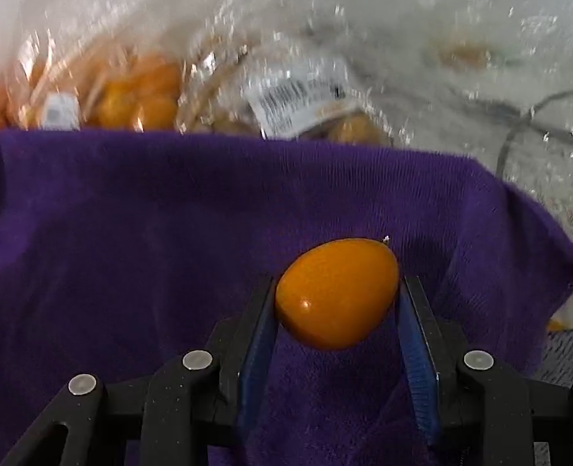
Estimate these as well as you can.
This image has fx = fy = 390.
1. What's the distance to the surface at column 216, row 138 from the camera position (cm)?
Around 17.3 cm
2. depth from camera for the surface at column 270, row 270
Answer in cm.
Around 16.5 cm
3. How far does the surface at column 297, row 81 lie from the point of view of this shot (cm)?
Around 17.9 cm
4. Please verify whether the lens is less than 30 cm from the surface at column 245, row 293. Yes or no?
Yes
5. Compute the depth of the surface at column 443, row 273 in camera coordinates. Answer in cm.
Around 13.4 cm
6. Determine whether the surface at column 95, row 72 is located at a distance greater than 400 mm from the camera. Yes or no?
No
